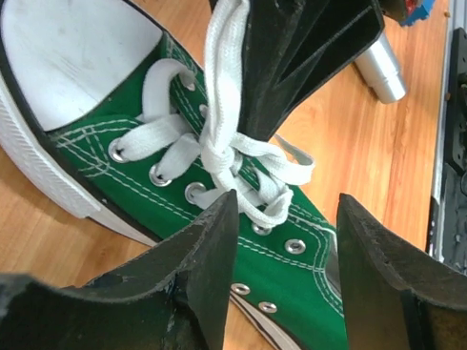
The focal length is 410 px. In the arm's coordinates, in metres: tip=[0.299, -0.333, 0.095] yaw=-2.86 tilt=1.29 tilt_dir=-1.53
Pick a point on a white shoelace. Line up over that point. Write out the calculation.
White shoelace: pixel (223, 146)
Going straight down, the gripper lands at: (177, 225)
Gap right in the picture: about -0.020 m (measured parallel to the ground, though from here the point appears right of the landing spot)
Gap up in the picture: about 0.019 m
Picture right, in the arm's axes = (cos(yaw), sin(yaw)) = (cos(-2.86), sin(-2.86)) = (-0.961, -0.278)
Picture up, in the arm's axes = (-sin(yaw), cos(yaw)) = (0.278, -0.961)
Move = gap right * picture right + gap up * picture up = -0.020 * (-0.961, -0.278) + 0.019 * (0.278, -0.961) = (0.025, -0.013) m
Target = tip + move = (0.299, -0.333) + (0.025, -0.013) = (0.324, -0.346) m
Distance to move = sqrt(0.025^2 + (-0.013)^2) = 0.028 m
Already lined up (within 0.02 m)? 0.028 >= 0.02, so no
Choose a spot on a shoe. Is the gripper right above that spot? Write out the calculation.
Shoe: pixel (111, 117)
Going straight down, the gripper lands at: (177, 225)
Gap right in the picture: about -0.053 m
Gap up in the picture: about 0.030 m
Picture right, in the arm's axes = (cos(yaw), sin(yaw)) = (cos(-2.86), sin(-2.86)) = (-0.961, -0.278)
Picture up, in the arm's axes = (-sin(yaw), cos(yaw)) = (0.278, -0.961)
Move = gap right * picture right + gap up * picture up = -0.053 * (-0.961, -0.278) + 0.030 * (0.278, -0.961) = (0.059, -0.014) m
Target = tip + move = (0.299, -0.333) + (0.059, -0.014) = (0.358, -0.347) m
Distance to move = sqrt(0.059^2 + (-0.014)^2) = 0.061 m
Lined up (within 0.02 m)? 0.061 >= 0.02, so no
